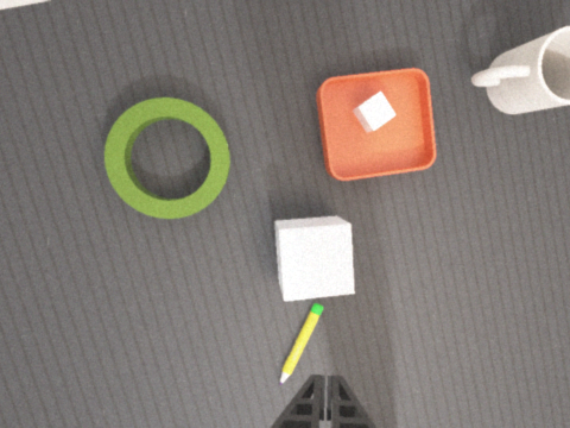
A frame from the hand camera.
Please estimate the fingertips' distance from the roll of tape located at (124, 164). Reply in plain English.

Approximately 31.9 cm.

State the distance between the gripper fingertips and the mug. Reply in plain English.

The mug is 43.0 cm away.

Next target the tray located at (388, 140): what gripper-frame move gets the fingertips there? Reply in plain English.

Looks like 5.7 cm right, 2.1 cm up and 33.3 cm forward.

